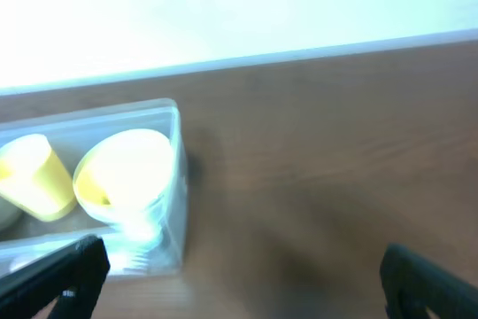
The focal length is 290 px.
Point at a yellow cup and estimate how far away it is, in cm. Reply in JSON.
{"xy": [25, 175], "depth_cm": 31.7}
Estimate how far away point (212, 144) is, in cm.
44.2
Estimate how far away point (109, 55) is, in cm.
59.9
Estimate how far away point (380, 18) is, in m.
0.553
